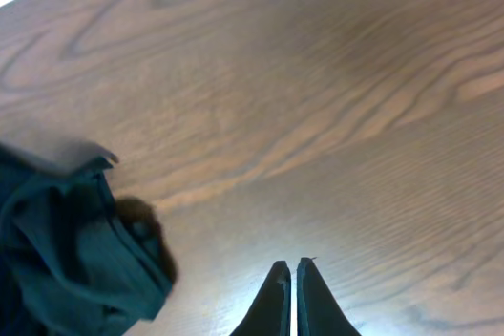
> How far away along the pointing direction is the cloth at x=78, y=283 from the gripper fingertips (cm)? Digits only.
18.6
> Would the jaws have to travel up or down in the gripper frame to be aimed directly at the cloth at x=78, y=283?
down
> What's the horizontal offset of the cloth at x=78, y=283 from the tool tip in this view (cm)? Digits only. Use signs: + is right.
-23.9
